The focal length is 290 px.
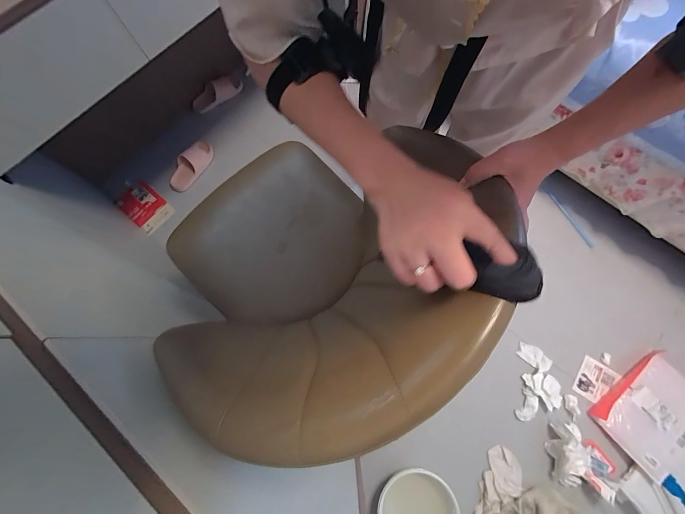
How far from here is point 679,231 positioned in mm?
962

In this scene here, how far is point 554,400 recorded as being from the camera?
102.1cm

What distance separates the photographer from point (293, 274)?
684 mm

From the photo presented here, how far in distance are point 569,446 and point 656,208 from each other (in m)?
0.825

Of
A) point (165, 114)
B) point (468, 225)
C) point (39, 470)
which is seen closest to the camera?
point (468, 225)

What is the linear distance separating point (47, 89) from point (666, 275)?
1.917 metres

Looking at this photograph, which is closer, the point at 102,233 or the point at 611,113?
the point at 611,113

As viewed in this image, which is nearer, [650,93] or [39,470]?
[650,93]

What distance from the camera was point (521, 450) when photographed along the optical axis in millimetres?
987

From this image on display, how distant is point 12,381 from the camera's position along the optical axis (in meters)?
0.309

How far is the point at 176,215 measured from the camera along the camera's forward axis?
129.2 cm

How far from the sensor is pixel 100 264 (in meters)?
1.070

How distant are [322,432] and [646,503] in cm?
135.3

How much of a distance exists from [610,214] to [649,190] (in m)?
0.283

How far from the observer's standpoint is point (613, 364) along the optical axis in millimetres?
1042

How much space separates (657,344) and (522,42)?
1.265m

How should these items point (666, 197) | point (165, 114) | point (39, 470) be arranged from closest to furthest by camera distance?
1. point (39, 470)
2. point (666, 197)
3. point (165, 114)

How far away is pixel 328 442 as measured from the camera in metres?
0.227

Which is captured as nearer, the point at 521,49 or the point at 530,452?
the point at 521,49

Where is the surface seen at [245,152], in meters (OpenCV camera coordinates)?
(-0.467, -0.506, 1.404)

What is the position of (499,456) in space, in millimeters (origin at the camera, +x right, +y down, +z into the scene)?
(536, 680, 991)

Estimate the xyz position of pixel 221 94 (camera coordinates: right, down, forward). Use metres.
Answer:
(-0.568, -0.761, 1.360)

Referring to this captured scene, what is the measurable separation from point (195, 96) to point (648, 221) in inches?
76.30
